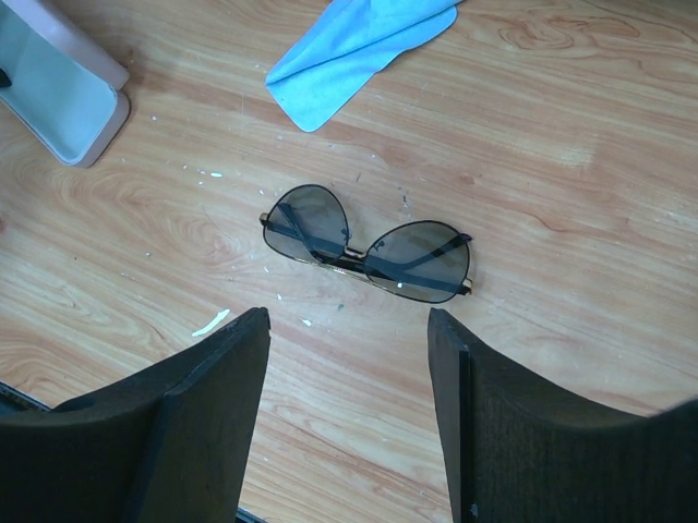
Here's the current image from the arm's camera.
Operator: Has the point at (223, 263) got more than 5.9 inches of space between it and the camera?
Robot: yes
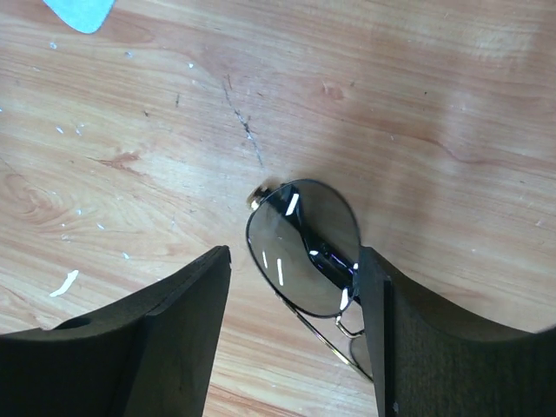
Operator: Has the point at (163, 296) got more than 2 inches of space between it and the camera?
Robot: yes
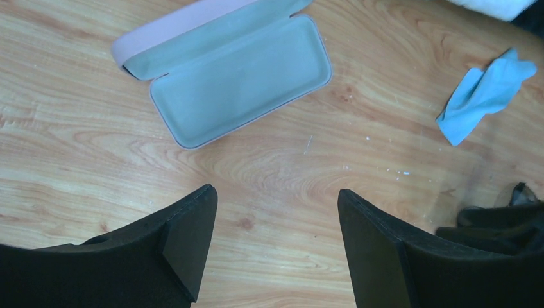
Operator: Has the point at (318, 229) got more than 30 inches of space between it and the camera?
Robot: no
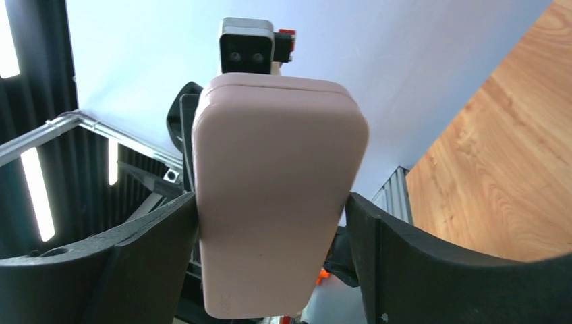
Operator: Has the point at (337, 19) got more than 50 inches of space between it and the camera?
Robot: no
